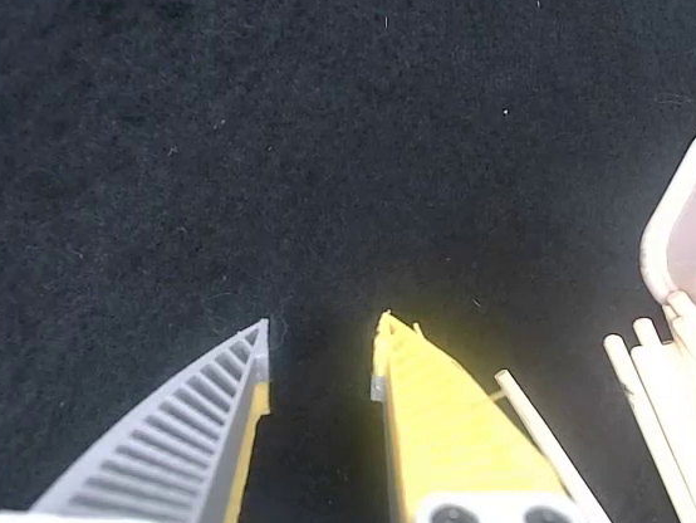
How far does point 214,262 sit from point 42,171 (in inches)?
1.82

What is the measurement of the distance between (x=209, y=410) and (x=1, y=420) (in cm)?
6.3

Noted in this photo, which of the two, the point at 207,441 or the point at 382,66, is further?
the point at 382,66

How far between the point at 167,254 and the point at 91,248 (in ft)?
0.059

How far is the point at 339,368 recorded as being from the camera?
0.154m

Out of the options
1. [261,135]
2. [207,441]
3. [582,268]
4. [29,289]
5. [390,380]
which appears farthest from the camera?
[582,268]

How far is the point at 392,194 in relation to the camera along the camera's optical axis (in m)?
0.164

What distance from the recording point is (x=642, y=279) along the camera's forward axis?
18.6 cm

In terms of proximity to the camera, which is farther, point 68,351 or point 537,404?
point 537,404

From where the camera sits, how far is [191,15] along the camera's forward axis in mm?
152

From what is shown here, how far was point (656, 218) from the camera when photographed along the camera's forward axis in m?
0.188

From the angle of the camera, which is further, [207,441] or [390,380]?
[390,380]

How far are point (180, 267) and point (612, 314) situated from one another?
0.131 metres

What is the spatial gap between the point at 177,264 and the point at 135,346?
2.2cm

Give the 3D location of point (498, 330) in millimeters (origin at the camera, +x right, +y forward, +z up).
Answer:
(44, 169, -20)

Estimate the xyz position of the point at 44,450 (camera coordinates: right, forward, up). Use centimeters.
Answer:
(-7.0, 13.2, -4.4)

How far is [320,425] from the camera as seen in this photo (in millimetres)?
151

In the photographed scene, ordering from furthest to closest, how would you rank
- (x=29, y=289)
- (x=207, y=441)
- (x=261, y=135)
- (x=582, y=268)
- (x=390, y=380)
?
(x=582, y=268) → (x=261, y=135) → (x=29, y=289) → (x=390, y=380) → (x=207, y=441)

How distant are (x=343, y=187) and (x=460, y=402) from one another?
7.5cm

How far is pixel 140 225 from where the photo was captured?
0.143 meters

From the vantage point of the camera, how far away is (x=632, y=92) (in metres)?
0.192

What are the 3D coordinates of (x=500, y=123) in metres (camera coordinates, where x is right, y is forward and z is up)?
(0.047, 0.177, 0.042)

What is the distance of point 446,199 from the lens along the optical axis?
0.553ft
